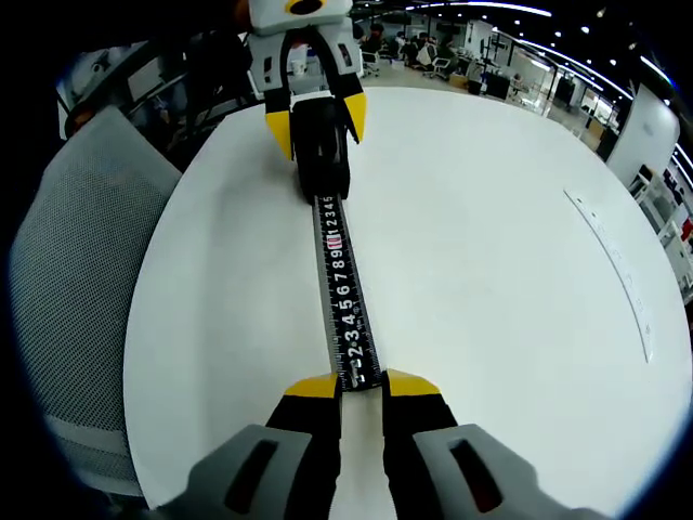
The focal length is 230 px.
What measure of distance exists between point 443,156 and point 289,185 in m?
0.19

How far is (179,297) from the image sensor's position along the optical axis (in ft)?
0.51

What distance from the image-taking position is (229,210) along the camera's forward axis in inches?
8.21

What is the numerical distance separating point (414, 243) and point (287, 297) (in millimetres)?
105

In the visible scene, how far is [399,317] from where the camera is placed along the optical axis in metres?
0.15

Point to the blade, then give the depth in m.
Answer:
(344, 293), 0.140 m

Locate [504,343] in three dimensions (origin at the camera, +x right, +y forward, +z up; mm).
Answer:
(105, 131, -55)

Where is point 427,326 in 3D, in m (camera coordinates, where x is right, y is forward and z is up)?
(0.047, 0.142, -0.039)

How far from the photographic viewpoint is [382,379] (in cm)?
10.4

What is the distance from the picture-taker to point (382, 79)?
298.8cm

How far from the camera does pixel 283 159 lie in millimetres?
254

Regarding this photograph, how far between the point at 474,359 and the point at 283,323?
13.0cm

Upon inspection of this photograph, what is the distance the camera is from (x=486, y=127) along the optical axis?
0.33 meters

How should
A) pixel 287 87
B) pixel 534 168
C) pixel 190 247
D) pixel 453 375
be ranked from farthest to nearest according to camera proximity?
pixel 534 168
pixel 190 247
pixel 287 87
pixel 453 375

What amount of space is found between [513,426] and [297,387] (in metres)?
0.14

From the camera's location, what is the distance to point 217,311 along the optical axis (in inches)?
5.89

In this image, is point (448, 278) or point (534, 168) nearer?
point (448, 278)

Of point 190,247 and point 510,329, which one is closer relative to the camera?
point 510,329
